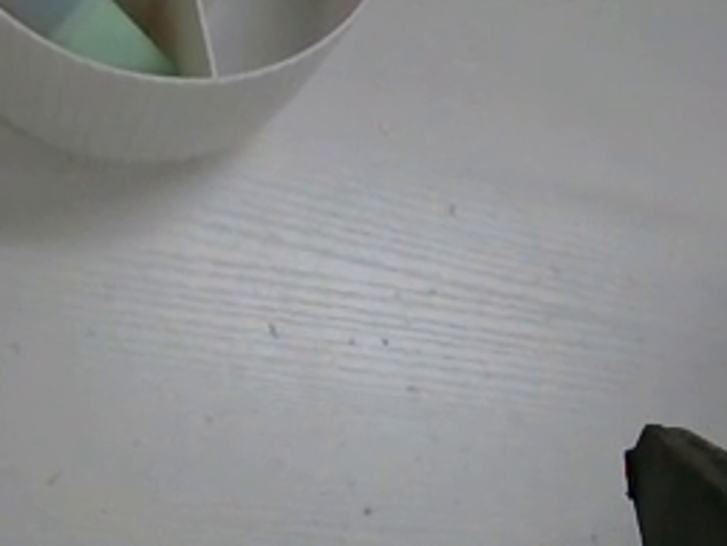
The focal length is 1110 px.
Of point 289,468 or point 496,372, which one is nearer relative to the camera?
point 289,468

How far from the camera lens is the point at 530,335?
17.23 inches

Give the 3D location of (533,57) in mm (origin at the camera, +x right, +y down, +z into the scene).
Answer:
(71, -90, 470)

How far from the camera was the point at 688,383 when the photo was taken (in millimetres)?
458

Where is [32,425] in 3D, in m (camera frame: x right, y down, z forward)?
(-0.110, 0.051, 0.365)

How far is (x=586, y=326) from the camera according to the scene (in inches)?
17.62

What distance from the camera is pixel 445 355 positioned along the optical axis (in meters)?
0.423

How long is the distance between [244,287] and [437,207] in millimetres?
86

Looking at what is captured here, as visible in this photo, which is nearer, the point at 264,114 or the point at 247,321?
the point at 264,114

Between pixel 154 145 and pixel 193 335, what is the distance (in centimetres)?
7.0

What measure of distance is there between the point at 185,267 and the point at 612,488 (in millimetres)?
187

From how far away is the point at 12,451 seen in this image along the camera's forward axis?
36.1 cm

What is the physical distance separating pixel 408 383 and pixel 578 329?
7.8cm

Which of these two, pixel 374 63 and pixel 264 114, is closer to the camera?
pixel 264 114

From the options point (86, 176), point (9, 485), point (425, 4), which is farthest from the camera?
point (425, 4)

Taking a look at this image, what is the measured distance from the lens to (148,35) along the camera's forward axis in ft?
1.152

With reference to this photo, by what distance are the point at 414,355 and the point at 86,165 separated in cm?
13.8

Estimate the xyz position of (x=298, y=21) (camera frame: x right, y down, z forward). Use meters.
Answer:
(-0.025, -0.096, 0.429)

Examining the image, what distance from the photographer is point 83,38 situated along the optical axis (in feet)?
1.042

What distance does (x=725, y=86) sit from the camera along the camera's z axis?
50.4cm

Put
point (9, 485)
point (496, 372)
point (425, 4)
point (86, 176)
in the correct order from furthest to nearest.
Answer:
point (425, 4), point (496, 372), point (86, 176), point (9, 485)

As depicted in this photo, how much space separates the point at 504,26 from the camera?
46.9 centimetres

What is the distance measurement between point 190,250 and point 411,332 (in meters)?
0.089
